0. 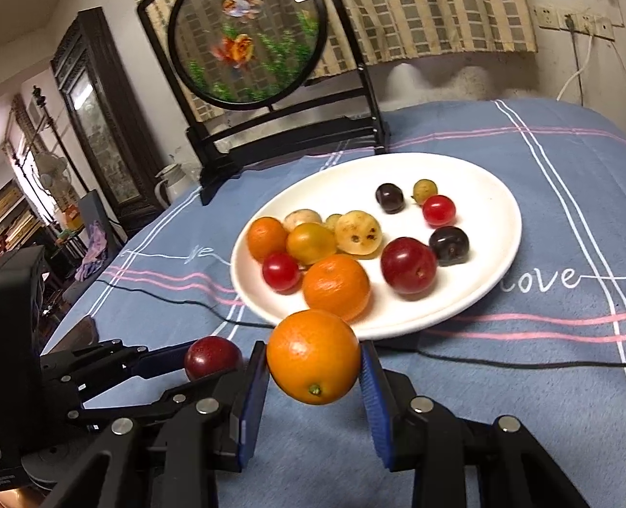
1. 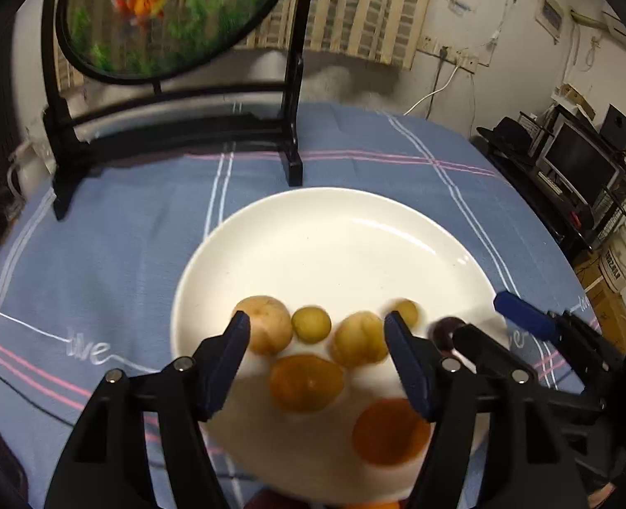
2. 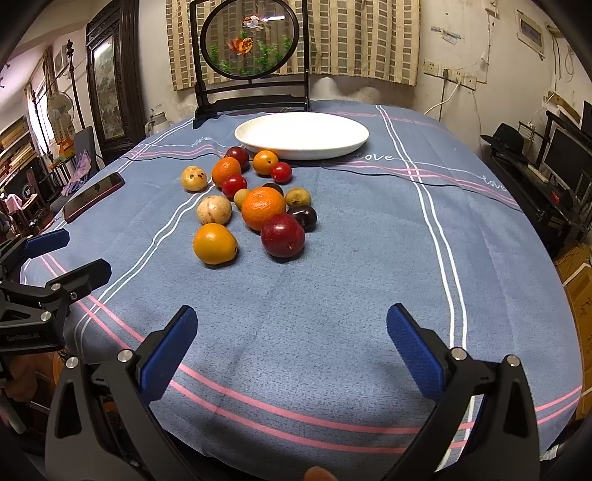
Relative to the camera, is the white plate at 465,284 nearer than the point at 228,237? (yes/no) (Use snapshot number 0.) Yes
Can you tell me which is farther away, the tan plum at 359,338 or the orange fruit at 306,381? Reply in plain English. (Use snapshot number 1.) I'd go with the tan plum.
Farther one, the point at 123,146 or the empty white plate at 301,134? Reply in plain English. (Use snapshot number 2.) The point at 123,146, it's more distant.
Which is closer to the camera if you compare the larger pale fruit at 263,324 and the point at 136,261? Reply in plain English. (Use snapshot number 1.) Looks like the larger pale fruit at 263,324.
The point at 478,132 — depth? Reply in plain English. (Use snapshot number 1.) That's 92.1 cm.
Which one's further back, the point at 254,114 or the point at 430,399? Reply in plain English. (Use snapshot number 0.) The point at 254,114 is the more distant one.
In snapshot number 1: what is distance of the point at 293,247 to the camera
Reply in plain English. Approximately 22.0 cm.
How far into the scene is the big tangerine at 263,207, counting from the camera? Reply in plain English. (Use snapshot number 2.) It's 21.5 cm away.
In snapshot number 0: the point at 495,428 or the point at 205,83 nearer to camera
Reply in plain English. The point at 495,428, it seems.
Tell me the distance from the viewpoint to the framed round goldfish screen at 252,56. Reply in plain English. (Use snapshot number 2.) It's roughly 49.1 cm from the lens.
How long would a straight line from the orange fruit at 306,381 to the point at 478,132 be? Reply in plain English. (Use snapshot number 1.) I get 129.6 cm.
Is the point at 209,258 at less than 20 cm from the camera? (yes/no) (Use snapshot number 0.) No
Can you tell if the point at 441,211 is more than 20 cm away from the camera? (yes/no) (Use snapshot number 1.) Yes
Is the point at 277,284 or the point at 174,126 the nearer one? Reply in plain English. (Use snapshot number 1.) That's the point at 277,284.
